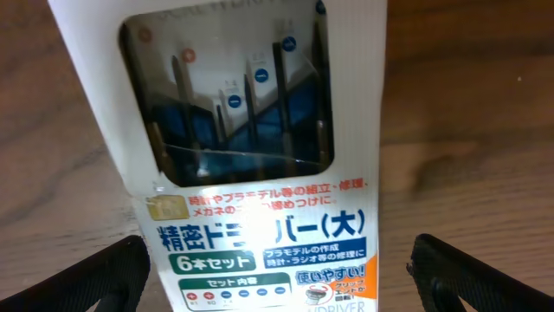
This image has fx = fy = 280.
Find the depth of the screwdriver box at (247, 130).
87 mm.
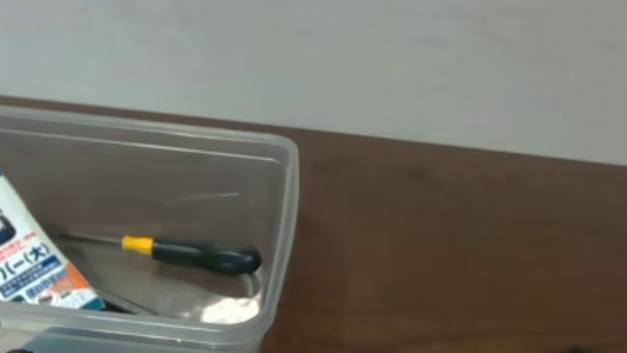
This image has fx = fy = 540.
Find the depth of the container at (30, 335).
205 mm.
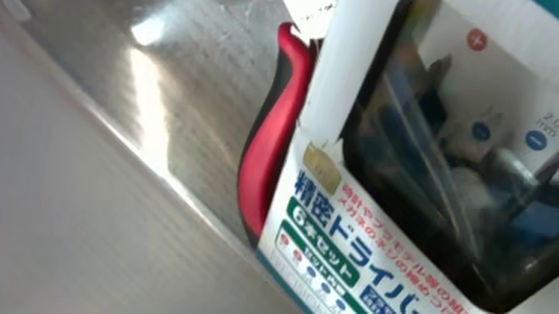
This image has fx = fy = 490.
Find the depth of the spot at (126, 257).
214 mm.
